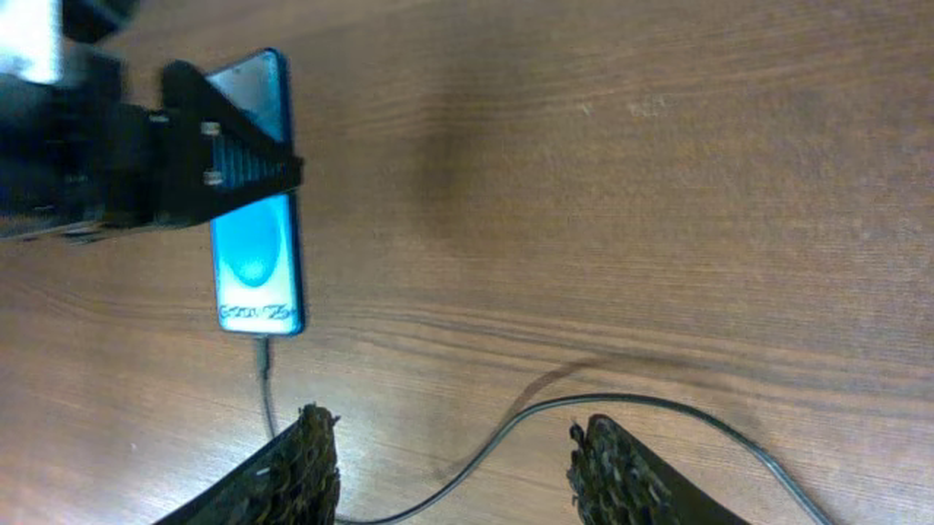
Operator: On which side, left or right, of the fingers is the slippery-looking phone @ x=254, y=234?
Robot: left
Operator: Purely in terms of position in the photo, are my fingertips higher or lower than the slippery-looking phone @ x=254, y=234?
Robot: lower
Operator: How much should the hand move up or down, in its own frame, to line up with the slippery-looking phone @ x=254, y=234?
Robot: 2.7 centimeters down
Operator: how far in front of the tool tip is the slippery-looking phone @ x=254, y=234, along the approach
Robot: about 17.9 centimeters
